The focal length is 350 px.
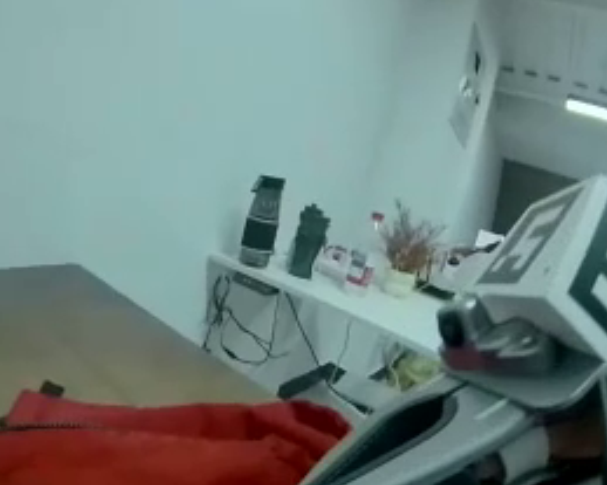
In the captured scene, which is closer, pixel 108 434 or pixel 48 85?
pixel 108 434

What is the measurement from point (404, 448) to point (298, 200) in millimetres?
1213

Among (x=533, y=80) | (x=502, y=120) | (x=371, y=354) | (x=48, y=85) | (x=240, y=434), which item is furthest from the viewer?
(x=502, y=120)

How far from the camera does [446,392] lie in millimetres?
150

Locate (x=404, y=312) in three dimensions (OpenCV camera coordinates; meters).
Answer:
(0.263, 0.174, 0.897)

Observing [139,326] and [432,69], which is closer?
[139,326]

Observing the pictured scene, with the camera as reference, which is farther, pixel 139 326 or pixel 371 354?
pixel 371 354

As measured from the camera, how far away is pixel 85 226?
0.688m

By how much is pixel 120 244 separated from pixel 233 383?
0.537m

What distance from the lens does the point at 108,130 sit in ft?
2.266

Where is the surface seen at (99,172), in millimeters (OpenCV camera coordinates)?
(-421, -167, 695)

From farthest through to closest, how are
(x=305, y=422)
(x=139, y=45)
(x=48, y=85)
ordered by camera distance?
(x=139, y=45)
(x=48, y=85)
(x=305, y=422)

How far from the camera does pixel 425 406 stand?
0.502 ft

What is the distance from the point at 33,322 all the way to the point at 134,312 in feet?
0.518

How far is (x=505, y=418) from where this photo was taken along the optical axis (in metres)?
0.107

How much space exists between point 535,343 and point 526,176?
5.942 metres

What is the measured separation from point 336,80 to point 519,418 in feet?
4.476

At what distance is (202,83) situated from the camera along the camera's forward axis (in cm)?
85.9

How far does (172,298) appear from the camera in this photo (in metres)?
0.932

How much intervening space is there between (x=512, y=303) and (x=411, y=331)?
0.653 meters

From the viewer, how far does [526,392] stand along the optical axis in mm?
110

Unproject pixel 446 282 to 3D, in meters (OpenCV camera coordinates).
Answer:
(0.723, 0.179, 1.756)

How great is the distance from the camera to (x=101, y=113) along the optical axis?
2.198 feet
